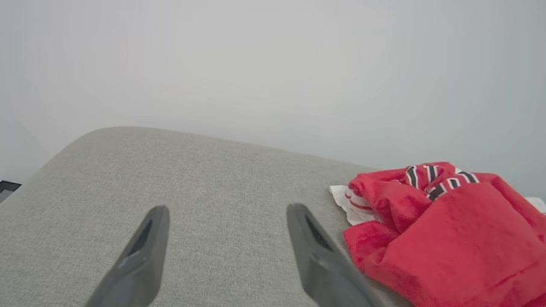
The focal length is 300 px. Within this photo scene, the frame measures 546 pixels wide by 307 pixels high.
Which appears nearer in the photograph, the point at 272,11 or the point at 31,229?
the point at 31,229

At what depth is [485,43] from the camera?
0.571 meters

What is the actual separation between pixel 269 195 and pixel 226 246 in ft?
0.286

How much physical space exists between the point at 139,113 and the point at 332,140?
41.0 centimetres

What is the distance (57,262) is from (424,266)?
0.301 m

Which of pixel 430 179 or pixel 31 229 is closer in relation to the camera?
pixel 31 229

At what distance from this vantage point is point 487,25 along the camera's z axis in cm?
55.6

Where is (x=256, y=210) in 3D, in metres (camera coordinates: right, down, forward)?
(-0.018, 0.061, 0.310)

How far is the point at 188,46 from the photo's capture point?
52.9 cm

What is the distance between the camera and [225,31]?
521mm

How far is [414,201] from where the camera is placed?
280 mm

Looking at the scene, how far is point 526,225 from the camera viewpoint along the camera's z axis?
0.812 ft

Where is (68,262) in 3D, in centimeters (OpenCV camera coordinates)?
(-17.5, 9.3, 22.5)

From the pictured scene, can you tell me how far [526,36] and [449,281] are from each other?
54.7 cm

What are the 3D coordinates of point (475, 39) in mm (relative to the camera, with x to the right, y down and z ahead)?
(353, -199, 566)

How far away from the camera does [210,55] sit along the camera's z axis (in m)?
0.541

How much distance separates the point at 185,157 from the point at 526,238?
34.4 centimetres

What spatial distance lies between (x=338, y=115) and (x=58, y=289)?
544 mm

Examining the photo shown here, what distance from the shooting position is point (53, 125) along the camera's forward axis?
1.934ft

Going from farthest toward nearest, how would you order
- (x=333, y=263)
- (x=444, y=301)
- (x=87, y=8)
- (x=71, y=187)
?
(x=87, y=8)
(x=71, y=187)
(x=444, y=301)
(x=333, y=263)

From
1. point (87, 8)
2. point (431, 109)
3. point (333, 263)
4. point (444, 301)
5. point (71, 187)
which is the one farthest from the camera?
point (431, 109)

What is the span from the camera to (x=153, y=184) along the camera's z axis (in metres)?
0.325
